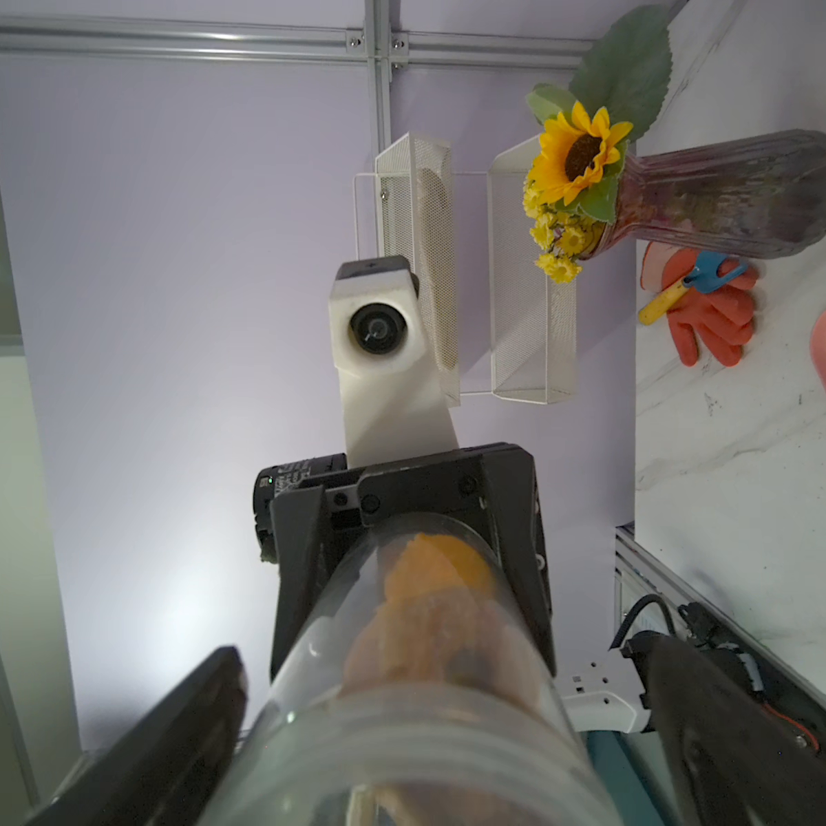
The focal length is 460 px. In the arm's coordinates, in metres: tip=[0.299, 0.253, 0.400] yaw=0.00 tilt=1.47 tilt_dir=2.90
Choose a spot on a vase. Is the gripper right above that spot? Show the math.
Vase: pixel (752, 196)
Going straight down, the gripper lands at: (447, 667)
Error right in the image ≈ -0.308 m (measured parallel to the ground, though from here the point appears right of the landing spot)
Error up in the image ≈ 0.144 m
Image right, in the arm's axes = (cos(yaw), sin(yaw)) = (cos(0.00), sin(0.00)) = (1.000, 0.000)
Image up, in the arm's axes = (-sin(yaw), cos(yaw)) = (0.000, 1.000)
Move = error right * image right + error up * image up = -0.308 * (1.000, 0.000) + 0.144 * (0.000, 1.000) = (-0.308, 0.144) m
New position = tip + move = (0.299, 0.253) + (-0.308, 0.144) = (-0.009, 0.397) m
Distance to move = sqrt((-0.308)^2 + 0.144^2) = 0.340 m
Lined up (within 0.02 m)? 0.340 >= 0.02, so no
